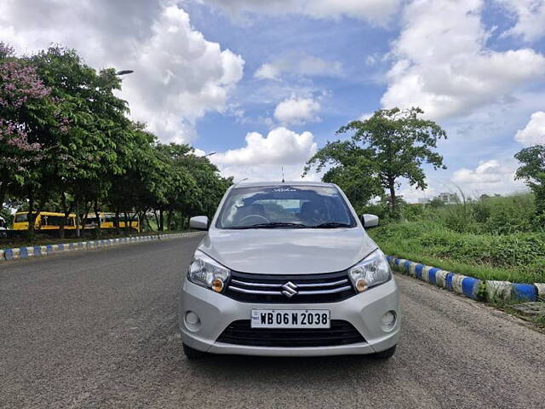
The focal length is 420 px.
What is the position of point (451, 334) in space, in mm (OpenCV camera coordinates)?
(1734, 1256, 4051)

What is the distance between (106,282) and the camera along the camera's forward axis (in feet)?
24.4

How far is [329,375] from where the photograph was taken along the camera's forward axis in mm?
2980

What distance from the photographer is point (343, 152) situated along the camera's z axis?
2730 cm

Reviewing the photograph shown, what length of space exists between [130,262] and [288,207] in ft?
26.1

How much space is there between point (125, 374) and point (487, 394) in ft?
8.18

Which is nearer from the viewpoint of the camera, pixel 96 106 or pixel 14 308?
pixel 14 308

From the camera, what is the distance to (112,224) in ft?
143

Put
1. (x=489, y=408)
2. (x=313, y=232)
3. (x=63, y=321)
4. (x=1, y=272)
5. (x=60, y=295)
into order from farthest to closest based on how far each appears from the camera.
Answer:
(x=1, y=272) → (x=60, y=295) → (x=63, y=321) → (x=313, y=232) → (x=489, y=408)

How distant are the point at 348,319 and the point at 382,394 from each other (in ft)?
1.70

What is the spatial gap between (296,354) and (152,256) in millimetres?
10569

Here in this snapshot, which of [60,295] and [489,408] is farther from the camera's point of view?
[60,295]

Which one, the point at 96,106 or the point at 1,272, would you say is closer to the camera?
the point at 1,272

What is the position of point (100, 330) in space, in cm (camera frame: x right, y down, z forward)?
(-175, 128, 425)

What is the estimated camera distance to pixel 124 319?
4684 millimetres

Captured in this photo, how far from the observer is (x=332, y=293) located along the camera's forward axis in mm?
2807

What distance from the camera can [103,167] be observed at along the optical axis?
605 inches

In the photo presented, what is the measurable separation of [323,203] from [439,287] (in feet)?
11.2

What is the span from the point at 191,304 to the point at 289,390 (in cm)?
88

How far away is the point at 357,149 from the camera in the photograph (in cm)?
2706

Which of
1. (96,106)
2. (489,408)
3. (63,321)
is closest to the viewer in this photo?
(489,408)

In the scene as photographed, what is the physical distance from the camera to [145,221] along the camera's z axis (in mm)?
53969

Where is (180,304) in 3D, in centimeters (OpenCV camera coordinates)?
(-67, 73, 307)
